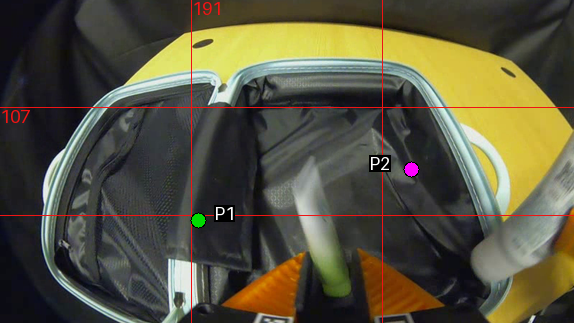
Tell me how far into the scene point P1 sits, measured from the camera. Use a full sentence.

From the lens, point P1 is about 14.3 cm away.

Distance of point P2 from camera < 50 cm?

Yes.

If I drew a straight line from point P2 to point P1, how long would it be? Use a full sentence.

From point P2 to point P1 it is 20.8 cm.

